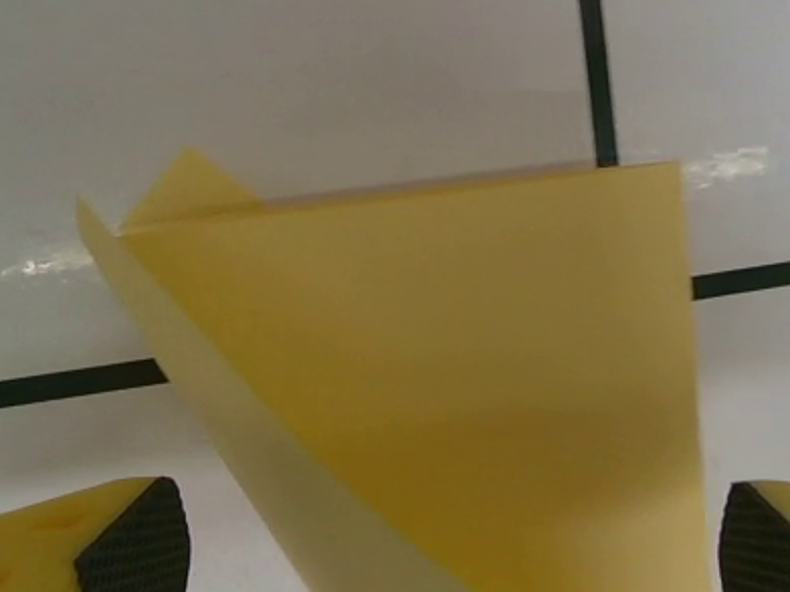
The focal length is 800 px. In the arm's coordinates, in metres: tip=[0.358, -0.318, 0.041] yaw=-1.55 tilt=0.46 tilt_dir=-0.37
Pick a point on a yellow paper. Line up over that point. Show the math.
Yellow paper: at (439, 380)
Where the gripper would land: (422, 450)
Error right in the picture ≈ 0.003 m
Error up in the picture ≈ 0.010 m
Picture right, in the arm's axes = (cos(yaw), sin(yaw)) = (cos(-1.55), sin(-1.55)) = (0.021, -1.000)
Picture up, in the arm's axes = (-sin(yaw), cos(yaw)) = (1.000, 0.021)
Move = error right × picture right + error up × picture up = 0.003 × (0.021, -1.000) + 0.010 × (1.000, 0.021) = (0.010, -0.003) m
New position = tip + move = (0.358, -0.318) + (0.010, -0.003) = (0.368, -0.321) m
Length of the move = √(0.010² + (-0.003)²) = 0.010 m
Lined up before moving (within 0.02 m)? 0.010 < 0.02, so yes
